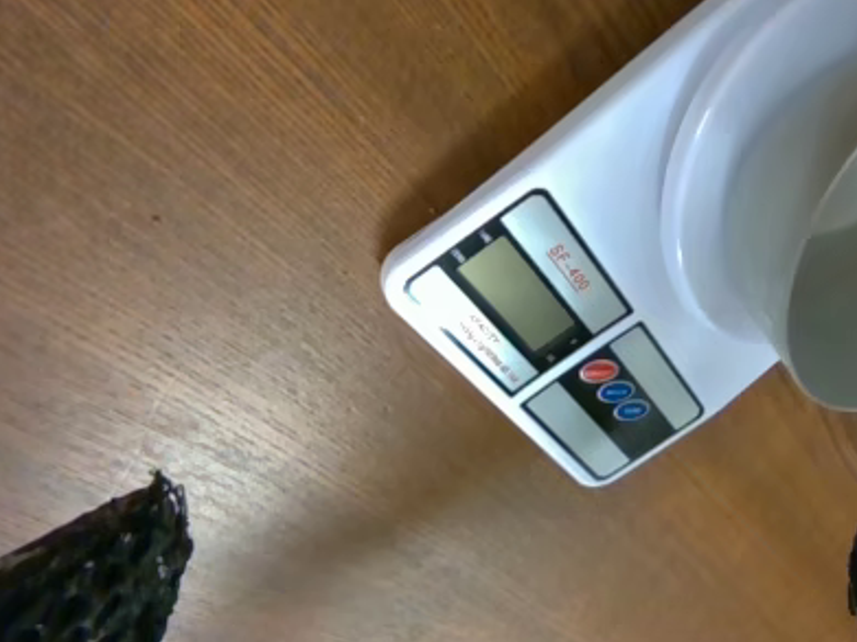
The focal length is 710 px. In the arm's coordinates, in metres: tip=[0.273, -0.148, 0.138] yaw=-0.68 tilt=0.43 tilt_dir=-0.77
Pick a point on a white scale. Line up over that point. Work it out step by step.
White scale: at (562, 285)
Spot straight below the gripper: (322, 178)
Error right in the picture ~ 0.072 m
Error up in the picture ~ -0.042 m
Picture right, in the arm's axes = (cos(yaw), sin(yaw)) = (cos(-0.68), sin(-0.68)) = (0.778, -0.629)
Picture up, in the arm's axes = (-sin(yaw), cos(yaw)) = (0.629, 0.778)
Move = error right * picture right + error up * picture up = 0.072 * (0.778, -0.629) + (-0.042) * (0.629, 0.778) = (0.030, -0.078) m
Target = tip + move = (0.273, -0.148) + (0.030, -0.078) = (0.303, -0.226) m
Distance to move = sqrt(0.030**2 + (-0.078)**2) = 0.084 m
Lined up before moving (within 0.02 m)? 0.084 >= 0.02, so no
